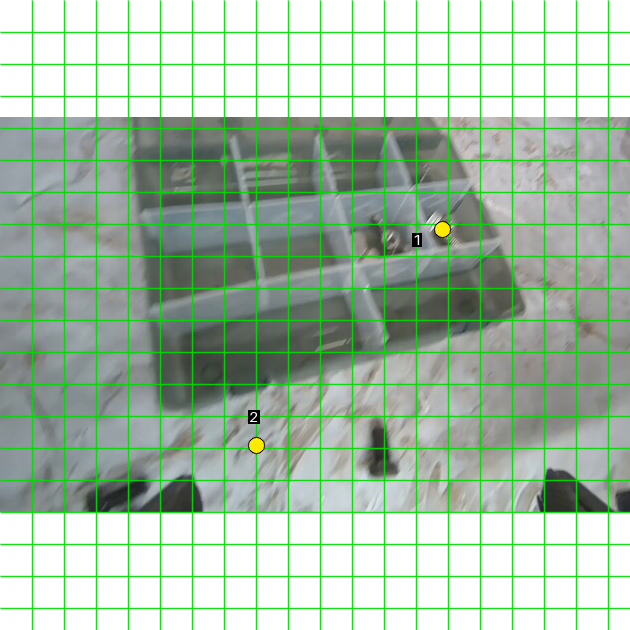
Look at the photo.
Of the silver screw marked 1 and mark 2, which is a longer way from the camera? The silver screw marked 1 is the farther one.
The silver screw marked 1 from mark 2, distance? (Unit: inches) Just about 9.7 inches.
